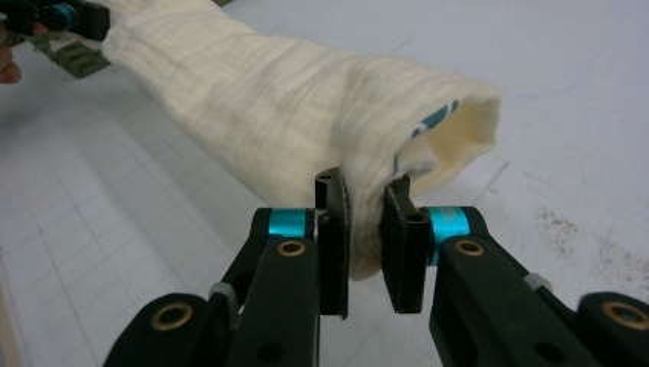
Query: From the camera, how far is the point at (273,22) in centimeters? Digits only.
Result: 37.0
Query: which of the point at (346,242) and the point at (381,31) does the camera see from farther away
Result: point at (381,31)
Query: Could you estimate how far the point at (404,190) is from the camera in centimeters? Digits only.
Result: 9.2
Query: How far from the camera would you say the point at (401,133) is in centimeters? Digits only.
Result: 9.4
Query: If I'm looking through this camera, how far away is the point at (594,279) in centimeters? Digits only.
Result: 13.9
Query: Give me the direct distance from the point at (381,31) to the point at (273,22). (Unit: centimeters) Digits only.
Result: 13.0
